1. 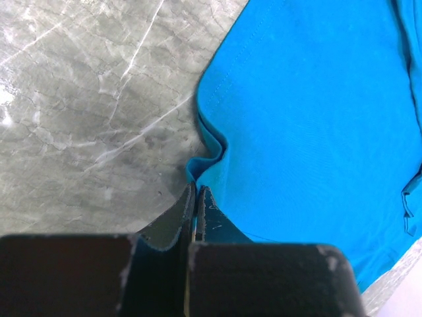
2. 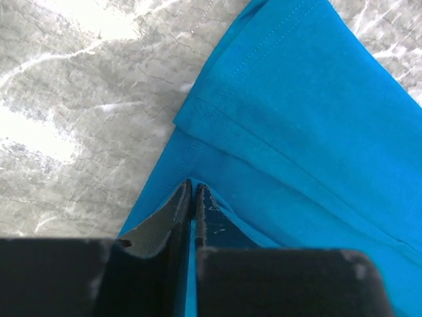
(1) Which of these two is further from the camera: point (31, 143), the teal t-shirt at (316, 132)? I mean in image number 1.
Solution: teal t-shirt at (316, 132)
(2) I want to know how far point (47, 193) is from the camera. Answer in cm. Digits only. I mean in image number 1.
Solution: 14.1
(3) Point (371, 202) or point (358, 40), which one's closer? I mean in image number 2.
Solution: point (358, 40)
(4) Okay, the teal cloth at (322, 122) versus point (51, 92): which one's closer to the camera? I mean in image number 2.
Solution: point (51, 92)
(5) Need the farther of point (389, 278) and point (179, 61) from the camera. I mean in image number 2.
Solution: point (389, 278)
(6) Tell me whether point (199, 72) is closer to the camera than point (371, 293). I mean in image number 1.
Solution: Yes
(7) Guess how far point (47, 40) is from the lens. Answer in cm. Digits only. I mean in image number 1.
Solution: 11.5
